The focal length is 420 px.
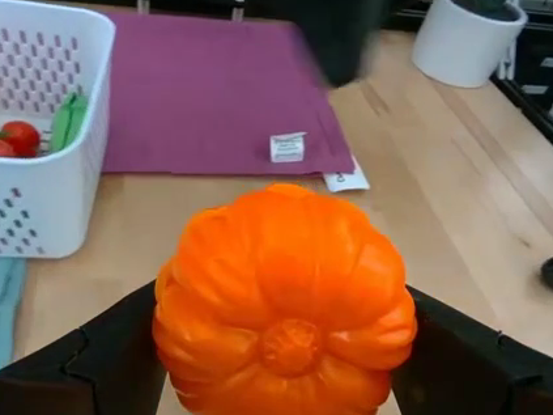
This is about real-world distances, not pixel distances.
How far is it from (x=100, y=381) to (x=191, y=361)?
0.071ft

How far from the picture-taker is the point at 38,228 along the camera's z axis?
0.205 meters

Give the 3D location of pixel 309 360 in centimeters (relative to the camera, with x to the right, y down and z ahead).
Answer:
(0.6, 2.9, 7.9)

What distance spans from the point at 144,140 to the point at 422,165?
0.235 metres

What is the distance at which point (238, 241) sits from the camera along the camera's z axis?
7.9 cm

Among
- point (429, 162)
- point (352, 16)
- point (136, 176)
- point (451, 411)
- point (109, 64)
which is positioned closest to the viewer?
point (451, 411)

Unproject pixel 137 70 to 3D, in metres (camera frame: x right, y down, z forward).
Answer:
(-0.125, -0.123, 0.373)

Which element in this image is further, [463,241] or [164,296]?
[463,241]

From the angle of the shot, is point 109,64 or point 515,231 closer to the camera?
point 109,64

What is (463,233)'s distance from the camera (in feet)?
1.085

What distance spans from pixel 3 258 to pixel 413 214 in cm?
28.1

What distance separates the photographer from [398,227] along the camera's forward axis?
1.050 ft

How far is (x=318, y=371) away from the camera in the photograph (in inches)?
3.19

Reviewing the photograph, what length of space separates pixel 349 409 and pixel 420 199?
0.943 ft

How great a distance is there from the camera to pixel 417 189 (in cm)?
35.6

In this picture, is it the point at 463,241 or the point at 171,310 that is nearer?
the point at 171,310

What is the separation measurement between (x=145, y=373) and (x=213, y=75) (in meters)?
0.354

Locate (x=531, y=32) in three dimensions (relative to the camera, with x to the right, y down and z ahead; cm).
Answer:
(34.6, -23.9, 61.8)

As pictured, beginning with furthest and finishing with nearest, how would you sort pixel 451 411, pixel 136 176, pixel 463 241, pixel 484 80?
pixel 484 80
pixel 463 241
pixel 136 176
pixel 451 411

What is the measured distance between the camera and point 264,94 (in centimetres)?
39.1

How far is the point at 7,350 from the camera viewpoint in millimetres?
192

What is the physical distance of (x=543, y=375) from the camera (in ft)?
0.208

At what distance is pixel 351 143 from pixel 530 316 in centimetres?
18.6
